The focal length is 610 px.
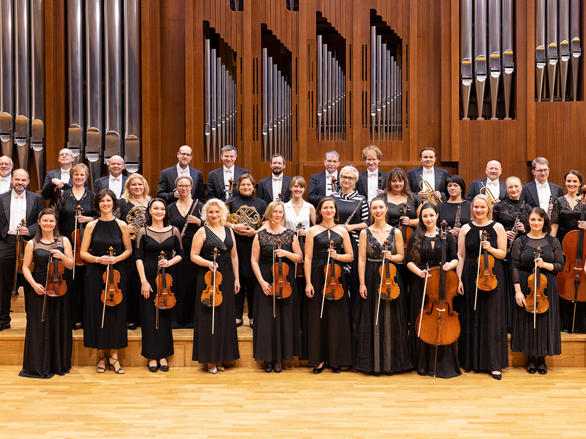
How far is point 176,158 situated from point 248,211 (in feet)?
5.73

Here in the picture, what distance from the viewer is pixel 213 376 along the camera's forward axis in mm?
3974

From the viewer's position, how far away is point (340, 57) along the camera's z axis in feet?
18.4

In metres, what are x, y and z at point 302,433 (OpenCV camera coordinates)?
(0.05, 1.07, 3.06)

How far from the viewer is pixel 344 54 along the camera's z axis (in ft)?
18.5

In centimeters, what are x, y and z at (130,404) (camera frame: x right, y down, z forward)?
(-92, 105, 351)

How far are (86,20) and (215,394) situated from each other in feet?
12.2

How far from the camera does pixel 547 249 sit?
3837 millimetres

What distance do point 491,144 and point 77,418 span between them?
13.4 feet

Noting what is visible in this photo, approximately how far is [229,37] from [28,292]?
2901mm

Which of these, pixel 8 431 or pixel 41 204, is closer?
pixel 8 431

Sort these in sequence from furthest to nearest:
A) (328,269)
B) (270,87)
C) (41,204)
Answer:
(270,87), (41,204), (328,269)

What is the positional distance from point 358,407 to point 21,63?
4384 mm

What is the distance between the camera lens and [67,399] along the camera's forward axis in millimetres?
3595

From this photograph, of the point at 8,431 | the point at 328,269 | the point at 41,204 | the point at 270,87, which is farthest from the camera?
the point at 270,87

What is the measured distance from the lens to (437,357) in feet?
12.8

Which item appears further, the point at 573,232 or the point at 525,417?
the point at 573,232

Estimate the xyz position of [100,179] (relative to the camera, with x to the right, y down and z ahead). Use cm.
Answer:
(-154, -33, 491)

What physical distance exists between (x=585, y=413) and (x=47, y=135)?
4897 mm

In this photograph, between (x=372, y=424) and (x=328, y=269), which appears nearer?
(x=372, y=424)

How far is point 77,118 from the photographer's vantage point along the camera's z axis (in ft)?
18.2

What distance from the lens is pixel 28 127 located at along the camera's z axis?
5.64m

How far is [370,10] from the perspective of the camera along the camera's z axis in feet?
18.2
